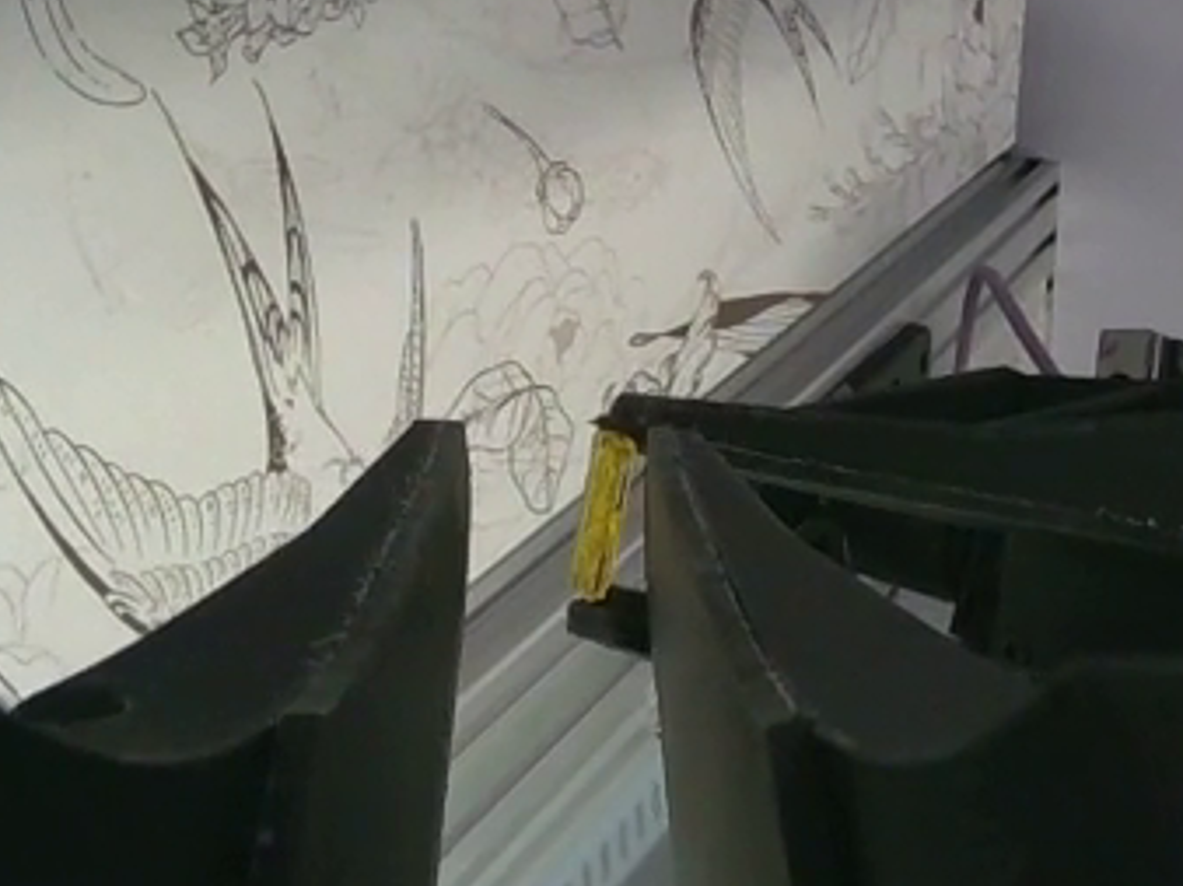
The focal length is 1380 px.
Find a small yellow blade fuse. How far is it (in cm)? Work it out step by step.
Location: (614, 464)
Edges: (586, 600), (619, 435)
Apparent span = √((619 - 586)² + (600 - 435)²) = 168 px
Actual span ≈ 1.9 cm
Distance from the camera = focal length · actual span / apparent span = 1380 · 1.9 / 168 = 15.6 cm
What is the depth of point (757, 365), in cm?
50.8
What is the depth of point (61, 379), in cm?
26.0
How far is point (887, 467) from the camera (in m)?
0.155
